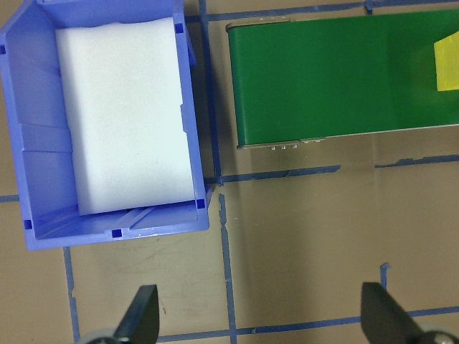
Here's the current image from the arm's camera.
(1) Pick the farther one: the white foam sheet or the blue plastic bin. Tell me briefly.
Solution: I think the white foam sheet.
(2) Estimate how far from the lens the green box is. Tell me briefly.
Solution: 17 inches.
